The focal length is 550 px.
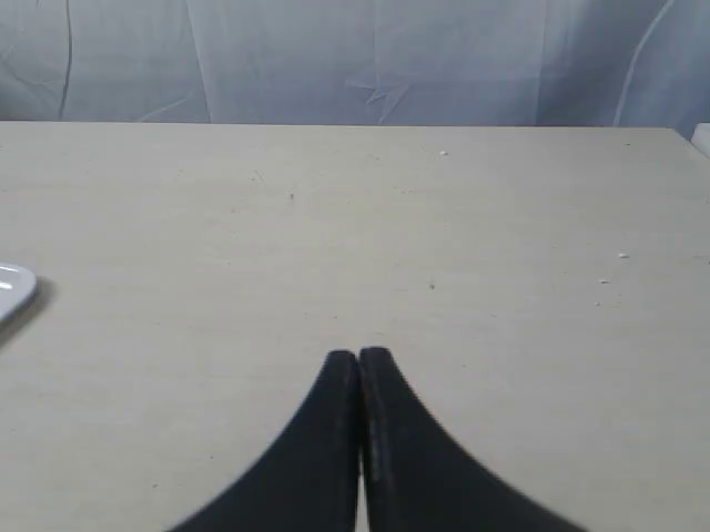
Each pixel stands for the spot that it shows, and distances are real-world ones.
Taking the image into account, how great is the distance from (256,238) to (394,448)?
1.290 ft

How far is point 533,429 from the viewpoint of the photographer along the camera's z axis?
30.7cm

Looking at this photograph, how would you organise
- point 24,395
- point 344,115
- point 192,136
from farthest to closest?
point 344,115 > point 192,136 > point 24,395

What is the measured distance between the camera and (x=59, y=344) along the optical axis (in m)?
0.359

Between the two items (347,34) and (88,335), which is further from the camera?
(347,34)

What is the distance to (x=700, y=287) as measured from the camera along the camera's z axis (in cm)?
40.9

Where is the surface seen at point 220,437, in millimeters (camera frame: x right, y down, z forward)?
(-73, 107, 303)

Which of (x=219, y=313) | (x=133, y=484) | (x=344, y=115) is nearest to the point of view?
(x=133, y=484)

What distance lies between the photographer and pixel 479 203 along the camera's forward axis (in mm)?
508

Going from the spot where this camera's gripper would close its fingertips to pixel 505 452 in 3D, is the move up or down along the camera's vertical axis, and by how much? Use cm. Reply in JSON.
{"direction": "down", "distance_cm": 7.9}

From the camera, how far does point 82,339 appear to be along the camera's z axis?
0.363m

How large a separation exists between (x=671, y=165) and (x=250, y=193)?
431 mm

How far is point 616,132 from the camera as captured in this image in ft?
2.089

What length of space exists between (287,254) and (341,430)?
362mm

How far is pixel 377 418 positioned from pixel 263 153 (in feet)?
1.736

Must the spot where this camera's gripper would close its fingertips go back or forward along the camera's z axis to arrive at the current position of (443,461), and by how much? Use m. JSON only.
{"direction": "back", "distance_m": 0.047}

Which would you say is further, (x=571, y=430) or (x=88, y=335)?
(x=88, y=335)

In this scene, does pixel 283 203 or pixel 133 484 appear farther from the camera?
pixel 283 203

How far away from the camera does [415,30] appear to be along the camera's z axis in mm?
688

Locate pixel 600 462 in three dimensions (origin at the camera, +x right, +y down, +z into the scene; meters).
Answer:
(0.130, 0.116, 0.291)

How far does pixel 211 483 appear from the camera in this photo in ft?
0.919

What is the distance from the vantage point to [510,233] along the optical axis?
46.7cm

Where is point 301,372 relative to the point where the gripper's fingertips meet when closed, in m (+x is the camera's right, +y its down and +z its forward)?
(-0.034, 0.047, 0.220)

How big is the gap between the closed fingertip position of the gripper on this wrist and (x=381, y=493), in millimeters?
53

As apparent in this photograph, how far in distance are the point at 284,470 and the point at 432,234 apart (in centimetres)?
40.2

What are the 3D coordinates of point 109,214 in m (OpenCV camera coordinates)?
(-0.217, -0.025, 0.489)

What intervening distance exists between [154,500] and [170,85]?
0.601 metres
